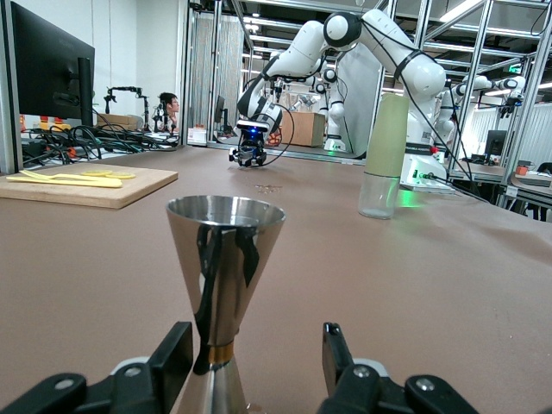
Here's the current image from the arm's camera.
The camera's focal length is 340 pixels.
How far left or right, up or down, and forward or back must the fingertips move to reach the metal jigger? No need to be exact.
Answer:
left: 1 centimeter, up: 6 centimeters, back: 5 centimeters
